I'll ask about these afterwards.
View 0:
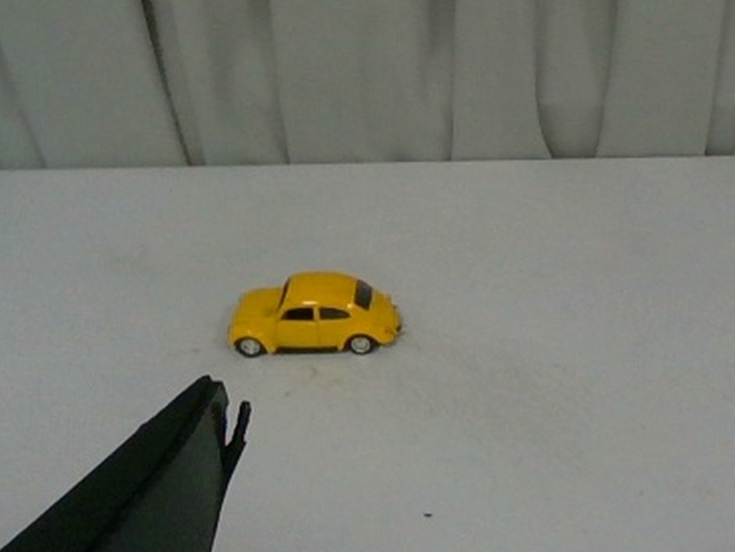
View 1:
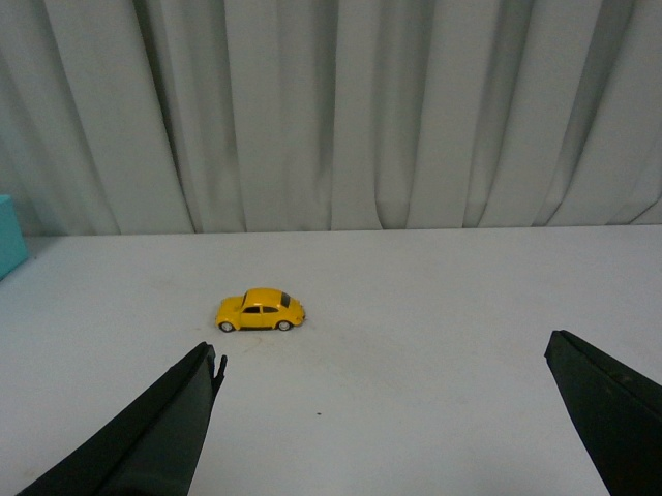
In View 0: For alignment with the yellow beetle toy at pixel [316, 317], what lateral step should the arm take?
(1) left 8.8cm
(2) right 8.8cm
(1)

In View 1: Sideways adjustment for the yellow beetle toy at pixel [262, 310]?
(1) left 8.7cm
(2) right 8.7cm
(1)

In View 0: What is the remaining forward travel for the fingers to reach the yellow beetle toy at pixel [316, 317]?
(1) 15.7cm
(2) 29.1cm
(2)

